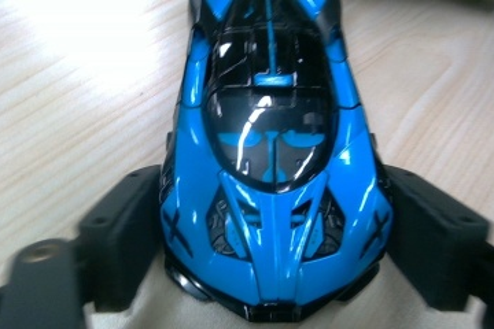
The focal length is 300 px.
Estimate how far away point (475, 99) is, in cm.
13.4
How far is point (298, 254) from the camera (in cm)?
7.2
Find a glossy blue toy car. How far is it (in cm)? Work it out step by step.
Location: (276, 211)
Edge pixels: (166, 160), (378, 160)
Apparent span = 378 - 166 = 212 px
Actual span: about 5.8 cm
Distance from the camera = focal length * actual span / apparent span = 300 * 5.8 / 212 = 8.2 cm
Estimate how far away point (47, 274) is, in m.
0.054
